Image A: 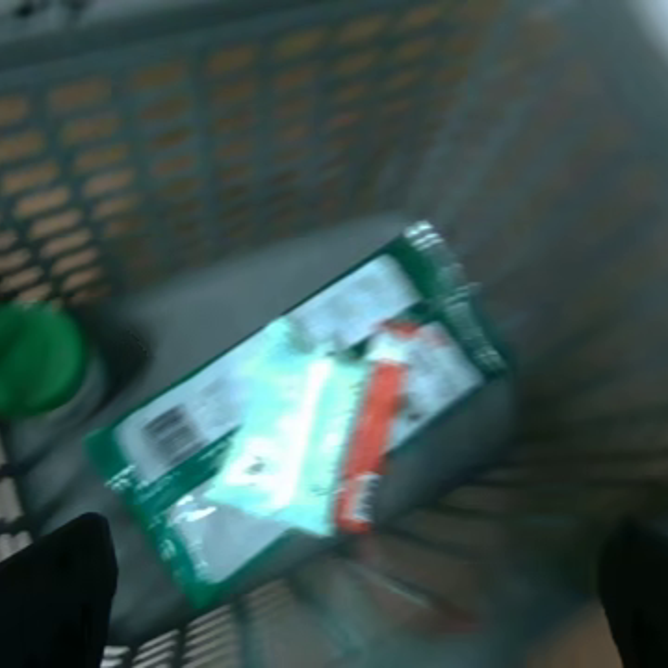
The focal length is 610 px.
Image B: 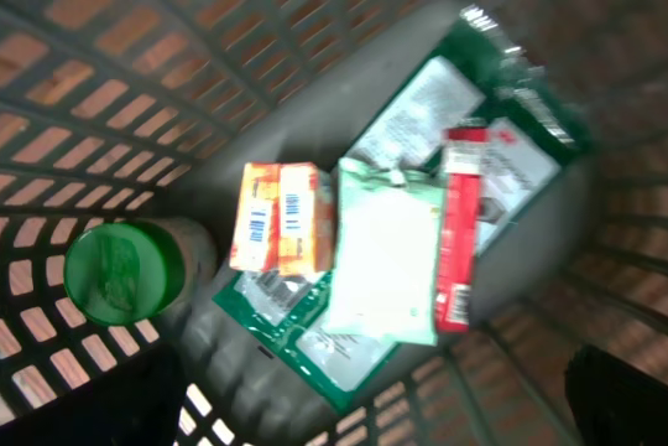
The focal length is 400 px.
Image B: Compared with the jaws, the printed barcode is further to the right in the image.
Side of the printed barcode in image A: left.
